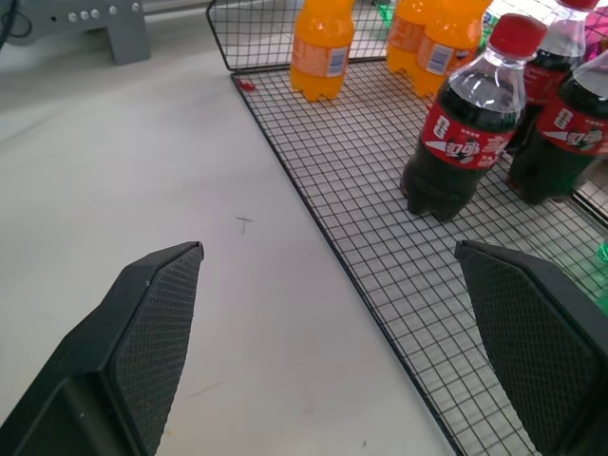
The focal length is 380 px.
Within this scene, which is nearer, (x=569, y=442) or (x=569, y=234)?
(x=569, y=442)

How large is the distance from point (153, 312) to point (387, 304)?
0.217 metres

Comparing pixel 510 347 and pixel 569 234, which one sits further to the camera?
pixel 569 234

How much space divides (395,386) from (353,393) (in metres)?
0.027

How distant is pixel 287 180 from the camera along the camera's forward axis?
33.3 cm

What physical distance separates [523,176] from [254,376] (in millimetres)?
298

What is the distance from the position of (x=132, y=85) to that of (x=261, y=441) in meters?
0.367

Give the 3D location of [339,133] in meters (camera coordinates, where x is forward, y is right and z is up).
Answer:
(0.390, 0.039, 0.100)

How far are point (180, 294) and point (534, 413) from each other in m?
0.077

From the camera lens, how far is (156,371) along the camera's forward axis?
71 mm

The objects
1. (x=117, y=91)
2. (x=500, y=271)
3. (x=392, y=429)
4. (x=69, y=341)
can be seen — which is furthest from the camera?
(x=117, y=91)

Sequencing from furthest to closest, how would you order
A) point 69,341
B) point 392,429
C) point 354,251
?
point 354,251
point 392,429
point 69,341

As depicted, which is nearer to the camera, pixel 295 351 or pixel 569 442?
pixel 569 442

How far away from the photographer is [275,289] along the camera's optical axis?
261 mm

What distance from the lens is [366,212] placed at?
0.322 m

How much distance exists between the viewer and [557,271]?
0.073 meters

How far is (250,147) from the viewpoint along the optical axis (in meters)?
0.354

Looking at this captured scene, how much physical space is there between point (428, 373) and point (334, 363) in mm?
61

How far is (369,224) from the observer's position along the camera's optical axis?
314 millimetres

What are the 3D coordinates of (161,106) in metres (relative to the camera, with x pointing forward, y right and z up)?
(0.376, -0.143, 0.124)

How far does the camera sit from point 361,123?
1.335ft

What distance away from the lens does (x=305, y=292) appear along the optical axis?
0.862 feet

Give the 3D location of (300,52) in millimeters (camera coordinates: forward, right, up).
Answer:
(383, -2, 182)
